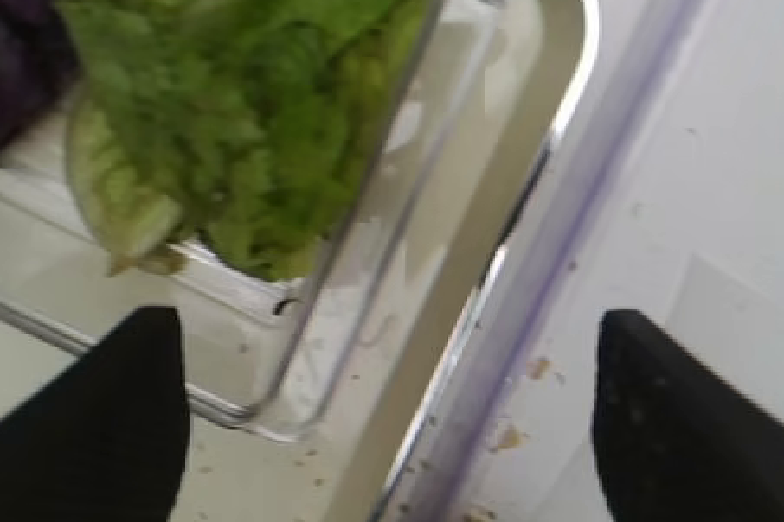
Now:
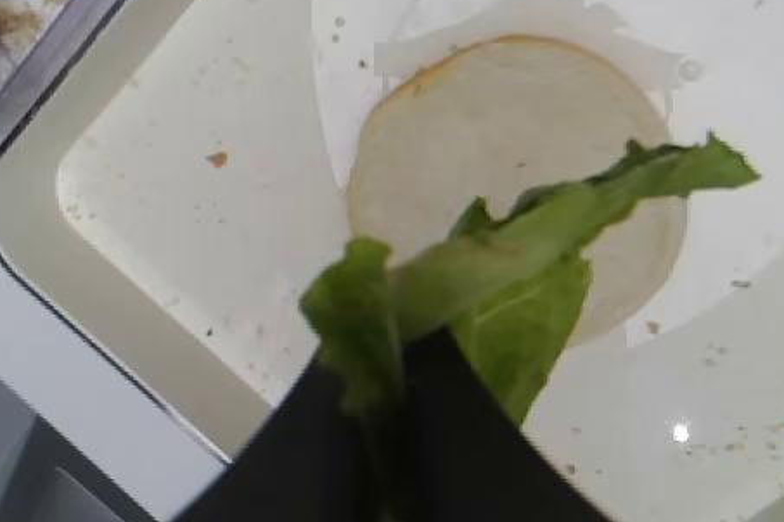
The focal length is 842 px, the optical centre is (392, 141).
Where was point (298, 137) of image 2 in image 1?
out of view
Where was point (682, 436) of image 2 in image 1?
out of view
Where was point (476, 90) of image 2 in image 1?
out of view
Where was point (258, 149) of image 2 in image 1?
out of view
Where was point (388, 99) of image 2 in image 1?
out of view
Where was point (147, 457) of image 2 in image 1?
out of view
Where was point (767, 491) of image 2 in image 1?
out of view
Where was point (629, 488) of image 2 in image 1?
out of view
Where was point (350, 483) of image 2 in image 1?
on the gripper
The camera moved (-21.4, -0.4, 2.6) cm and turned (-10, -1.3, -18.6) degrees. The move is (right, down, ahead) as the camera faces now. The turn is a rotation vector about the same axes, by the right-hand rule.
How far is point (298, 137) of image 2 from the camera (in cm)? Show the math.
Same point in image 1: out of view, so can't triangulate
Depth ≈ 25.7 cm
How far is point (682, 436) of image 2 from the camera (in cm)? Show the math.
Same point in image 1: out of view, so can't triangulate
Depth ≈ 26.1 cm
